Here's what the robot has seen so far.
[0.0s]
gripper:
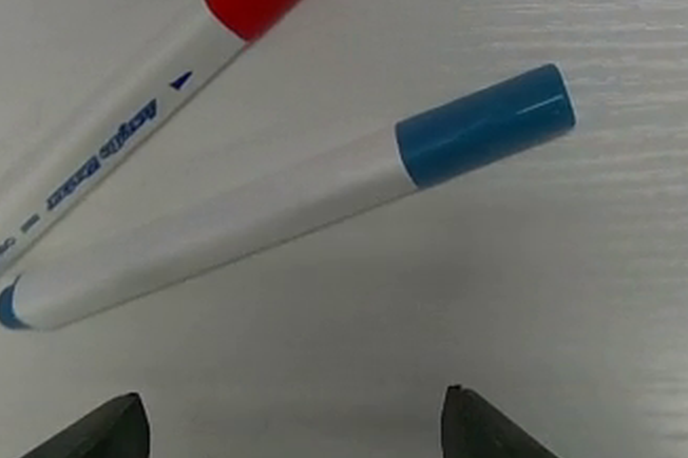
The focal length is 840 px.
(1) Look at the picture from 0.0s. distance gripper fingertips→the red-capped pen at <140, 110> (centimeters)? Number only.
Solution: 6.6
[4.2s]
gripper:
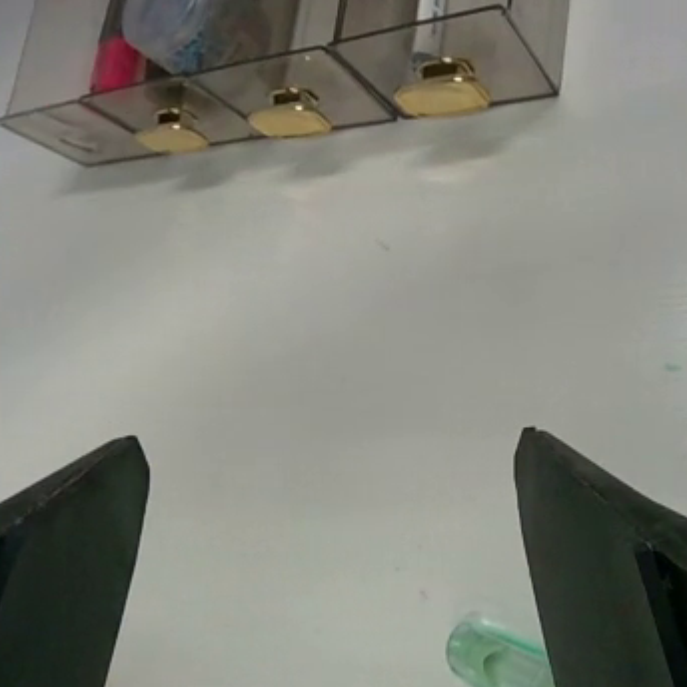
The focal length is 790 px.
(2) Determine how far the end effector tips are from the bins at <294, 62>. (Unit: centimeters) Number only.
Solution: 24.3
